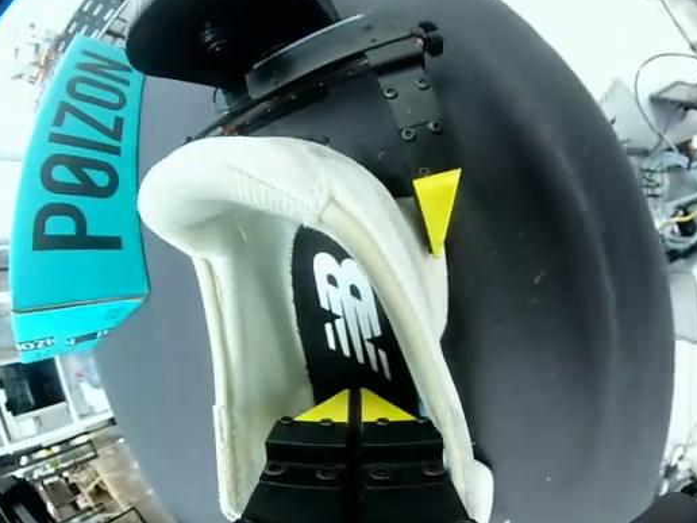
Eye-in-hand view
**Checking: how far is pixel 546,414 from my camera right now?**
4.7 in

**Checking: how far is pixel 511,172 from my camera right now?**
5.2 in

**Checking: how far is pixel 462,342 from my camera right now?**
5.5 in

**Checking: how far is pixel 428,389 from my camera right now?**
2.9 in

